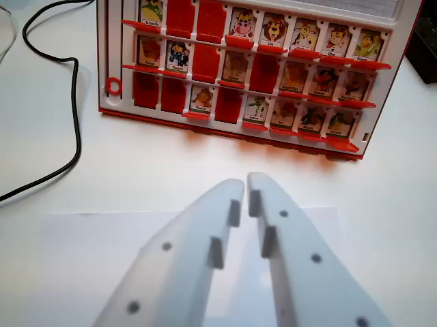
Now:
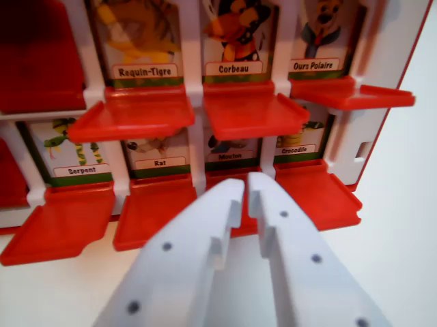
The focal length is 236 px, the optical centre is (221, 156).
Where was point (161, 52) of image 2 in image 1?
[297, 83]
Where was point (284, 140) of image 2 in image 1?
[332, 126]
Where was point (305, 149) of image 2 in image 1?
[341, 133]
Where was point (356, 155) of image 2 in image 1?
[362, 139]
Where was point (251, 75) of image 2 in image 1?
[324, 96]
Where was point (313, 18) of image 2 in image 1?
[350, 82]
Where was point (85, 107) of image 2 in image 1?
[270, 93]
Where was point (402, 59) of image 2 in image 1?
[382, 100]
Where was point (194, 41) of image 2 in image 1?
[310, 81]
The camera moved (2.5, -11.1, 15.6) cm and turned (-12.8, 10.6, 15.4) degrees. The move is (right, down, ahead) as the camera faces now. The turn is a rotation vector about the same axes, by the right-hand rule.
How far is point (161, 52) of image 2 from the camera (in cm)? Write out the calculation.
Same point in image 1: (297, 83)
Lens distortion: small
With the camera's turn undone = (297, 83) rotated by (12.8, -10.6, -15.4) degrees = (226, 10)
Shift in x = 226 - 161 = 65 px
Pixels from centre = 226 - 221 = 5 px
Depth = (focal length * move right - pixels from centre * move ahead) / shift = (236 * 2.5 - 5 * 15.6) / 65 = (590 - 78) / 65 = 512 / 65 = 7.9 cm
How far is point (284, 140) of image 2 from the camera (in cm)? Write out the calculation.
Same point in image 1: (332, 126)
Lens distortion: small
With the camera's turn undone = (332, 126) rotated by (12.8, -10.6, -15.4) degrees = (269, 51)
Shift in y = 51 - 140 = -89 px
Pixels from centre = 51 - 156 = -105 px
Depth = (focal length * move down - pixels from centre * move ahead) / shift = (236 * (-11.1) - (-105) * 15.6) / (-89) = (-2619.6 - (-1638)) / (-89) = -981.6 / (-89) = 11.0 cm
